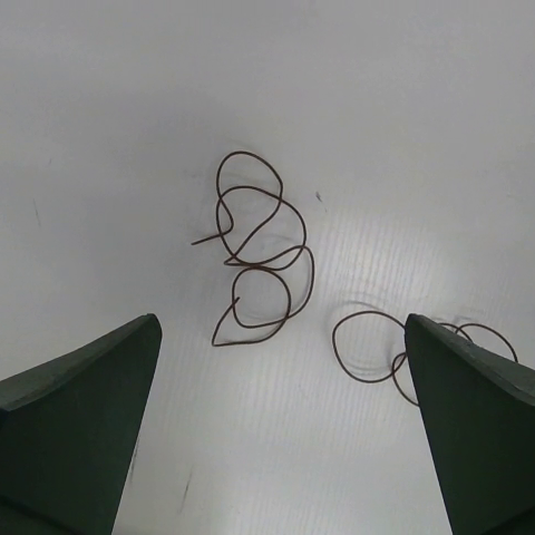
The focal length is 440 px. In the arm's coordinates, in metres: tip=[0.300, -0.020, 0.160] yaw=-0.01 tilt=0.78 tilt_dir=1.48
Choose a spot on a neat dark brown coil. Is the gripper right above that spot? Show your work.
Neat dark brown coil: at (234, 261)
Where the gripper would land: (251, 282)
Gap right in the picture ≈ -0.012 m
Gap up in the picture ≈ 0.015 m
Picture right, in the arm's axes = (cos(yaw), sin(yaw)) = (cos(-0.01), sin(-0.01)) = (1.000, -0.010)
Picture up, in the arm's axes = (-sin(yaw), cos(yaw)) = (0.010, 1.000)
Move = gap right × picture right + gap up × picture up = -0.012 × (1.000, -0.010) + 0.015 × (0.010, 1.000) = (-0.012, 0.015) m
Target = tip + move = (0.300, -0.020) + (-0.012, 0.015) = (0.288, -0.005) m
Length of the move = √((-0.012)² + 0.015²) = 0.019 m
Lined up (within 0.02 m)? 0.019 < 0.02, so yes
